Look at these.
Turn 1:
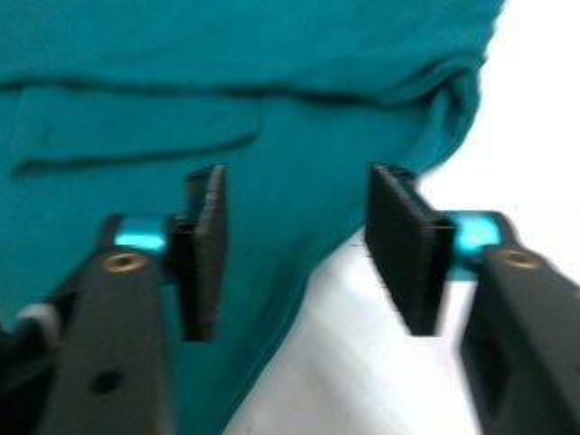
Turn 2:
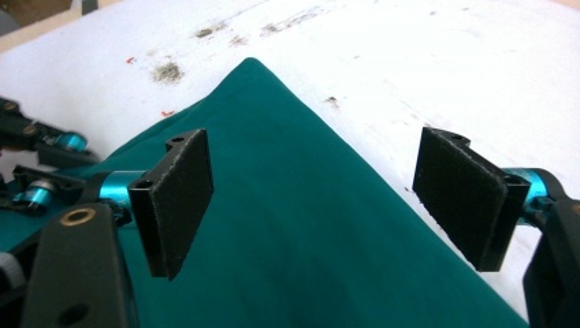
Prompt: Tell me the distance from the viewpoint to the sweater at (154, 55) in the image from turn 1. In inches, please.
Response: about 7.9 in

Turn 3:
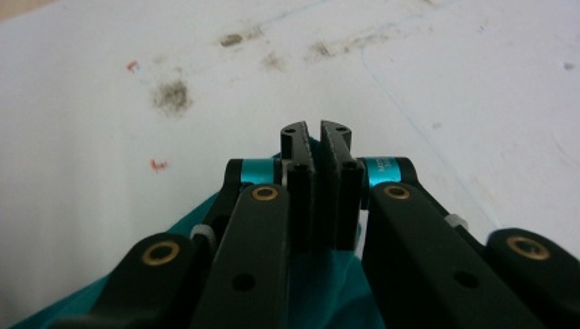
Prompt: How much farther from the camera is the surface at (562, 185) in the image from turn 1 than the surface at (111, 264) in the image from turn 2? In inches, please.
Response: 3.6 in

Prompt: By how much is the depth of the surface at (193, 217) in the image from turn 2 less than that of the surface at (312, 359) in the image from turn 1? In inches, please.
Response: 2.1 in

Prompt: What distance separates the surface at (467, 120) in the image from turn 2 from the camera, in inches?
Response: about 8.5 in

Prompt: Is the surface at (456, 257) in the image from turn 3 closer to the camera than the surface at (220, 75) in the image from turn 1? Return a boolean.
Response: true

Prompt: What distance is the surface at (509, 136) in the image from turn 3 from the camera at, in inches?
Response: about 6.8 in

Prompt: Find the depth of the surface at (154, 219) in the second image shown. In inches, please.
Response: about 2.9 in

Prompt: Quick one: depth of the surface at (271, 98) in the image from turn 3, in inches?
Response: about 7.9 in

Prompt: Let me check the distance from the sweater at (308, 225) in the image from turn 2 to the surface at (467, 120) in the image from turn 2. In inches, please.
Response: about 5.6 in

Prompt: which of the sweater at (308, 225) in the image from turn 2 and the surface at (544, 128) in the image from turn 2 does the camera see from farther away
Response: the surface at (544, 128) in the image from turn 2

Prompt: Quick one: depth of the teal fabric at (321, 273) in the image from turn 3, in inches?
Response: about 4.2 in

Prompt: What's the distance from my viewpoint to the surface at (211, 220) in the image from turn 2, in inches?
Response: about 7.2 in

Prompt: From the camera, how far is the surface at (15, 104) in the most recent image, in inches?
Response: about 8.7 in

